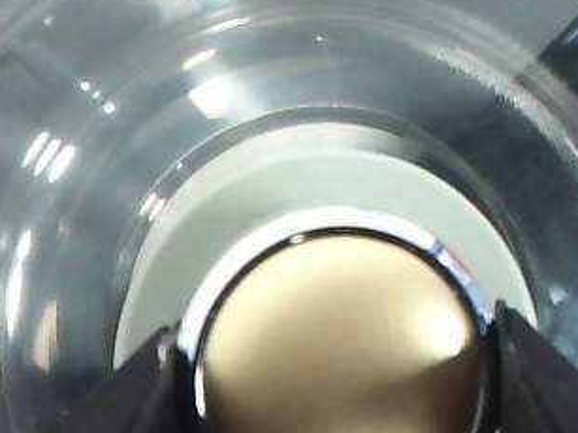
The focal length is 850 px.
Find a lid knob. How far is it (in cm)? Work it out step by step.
Position in the image: (341, 381)
Opposite edges: (186, 395), (489, 364)
Size in the image = √((489 − 186)² + (395 − 364)²) = 305 px
Physical size ≈ 4.0 cm
Depth = focal length × physical size ÷ size in the image = 850 × 4.0 ÷ 305 = 11.1 cm
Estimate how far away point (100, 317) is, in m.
0.212
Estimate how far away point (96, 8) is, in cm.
19.2
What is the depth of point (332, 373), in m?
0.112
